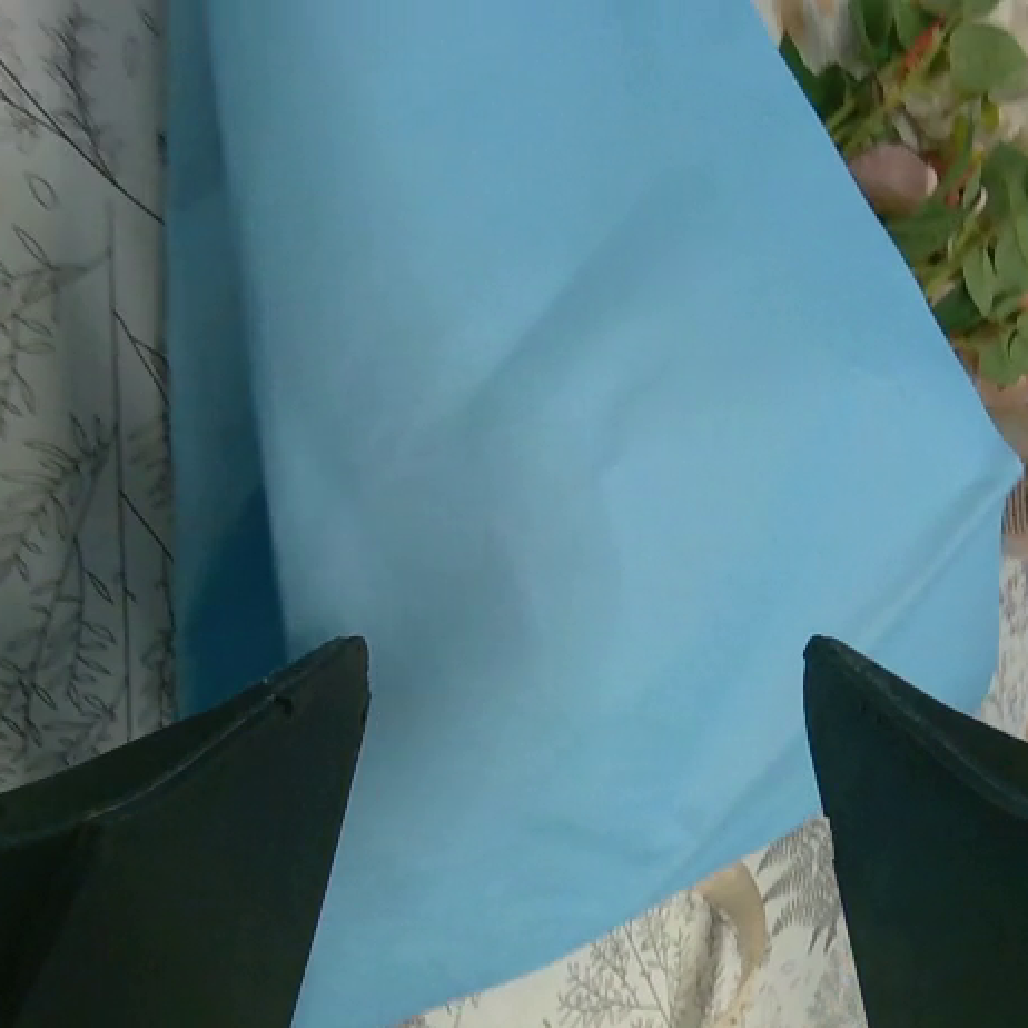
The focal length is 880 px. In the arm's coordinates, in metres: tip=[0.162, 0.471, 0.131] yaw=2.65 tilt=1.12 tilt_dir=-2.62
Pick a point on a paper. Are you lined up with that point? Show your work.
Paper: at (546, 446)
Where the gripper would land if it went straight down: (442, 638)
Error right in the image ≈ 0.021 m
Error up in the image ≈ 0.040 m
Image right, in the arm's axes = (cos(yaw), sin(yaw)) = (cos(2.65), sin(2.65)) = (-0.882, 0.472)
Image up, in the arm's axes = (-sin(yaw), cos(yaw)) = (-0.472, -0.882)
Move = error right × image right + error up × image up = 0.021 × (-0.882, 0.472) + 0.040 × (-0.472, -0.882) = (-0.037, -0.025) m
Goal = tip + move = (0.162, 0.471) + (-0.037, -0.025) = (0.125, 0.446) m
Length of the move = √((-0.037)² + (-0.025)²) = 0.045 m
Lined up (within 0.02 m)? 0.045 ≥ 0.02, so no
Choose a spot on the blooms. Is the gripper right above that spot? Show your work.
Blooms: at (969, 201)
Where the gripper would land if it went straight down: (442, 638)
Error right in the image ≈ 0.323 m
Error up in the image ≈ 0.185 m
Image right, in the arm's axes = (cos(yaw), sin(yaw)) = (cos(2.65), sin(2.65)) = (-0.882, 0.472)
Image up, in the arm's axes = (-sin(yaw), cos(yaw)) = (-0.472, -0.882)
Move = error right × image right + error up × image up = 0.323 × (-0.882, 0.472) + 0.185 × (-0.472, -0.882) = (-0.372, -0.011) m
Goal = tip + move = (0.162, 0.471) + (-0.372, -0.011) = (-0.210, 0.460) m
Length of the move = √((-0.372)² + (-0.011)²) = 0.372 m
Lined up (within 0.02 m)? 0.372 ≥ 0.02, so no
